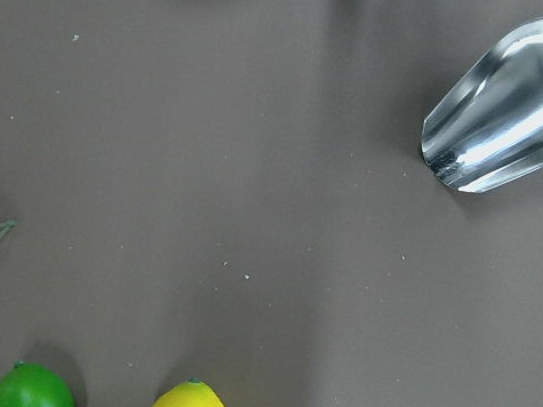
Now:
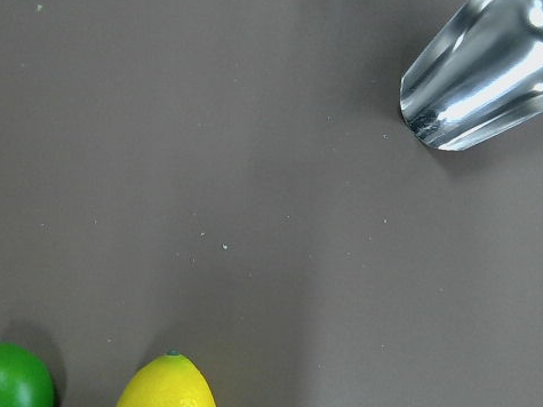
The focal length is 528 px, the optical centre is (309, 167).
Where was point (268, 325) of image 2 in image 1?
[286, 355]
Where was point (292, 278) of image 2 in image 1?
[311, 310]
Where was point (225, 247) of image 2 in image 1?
[247, 277]
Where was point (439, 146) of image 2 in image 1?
[458, 188]
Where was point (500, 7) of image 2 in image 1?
[520, 56]
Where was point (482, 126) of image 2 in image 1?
[501, 170]
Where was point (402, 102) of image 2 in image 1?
[424, 143]
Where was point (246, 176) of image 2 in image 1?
[269, 208]
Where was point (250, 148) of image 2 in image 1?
[275, 181]
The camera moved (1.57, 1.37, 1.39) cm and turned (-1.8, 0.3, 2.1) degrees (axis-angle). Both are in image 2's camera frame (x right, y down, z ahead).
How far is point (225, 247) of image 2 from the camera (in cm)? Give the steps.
In image 1: (247, 277)
Lens distortion: small
Corrected for the turn = (247, 277) rotated by (1.8, -0.3, -2.1) degrees = (248, 262)
Parallax in x = 248 - 225 = 23 px
Pixels from centre = 248 - 309 = -61 px
Depth = (focal length * move right - pixels from centre * move ahead) / parallax = (528 * 1.57 - (-61) * 1.39) / 23 = (828.96 - (-84.79)) / 23 = 913.75 / 23 = 39.7 cm
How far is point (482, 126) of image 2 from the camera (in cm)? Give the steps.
In image 1: (501, 170)
Lens distortion: small
Corrected for the turn = (501, 170) rotated by (1.8, -0.3, -2.1) degrees = (498, 146)
Parallax in y = 146 - 126 = 20 px
Pixels from centre = 146 - 167 = -21 px
Depth = (focal length * move down - pixels from centre * move ahead) / parallax = (528 * 1.37 - (-21) * 1.39) / 20 = (723.36 - (-29.19)) / 20 = 752.55 / 20 = 37.6 cm
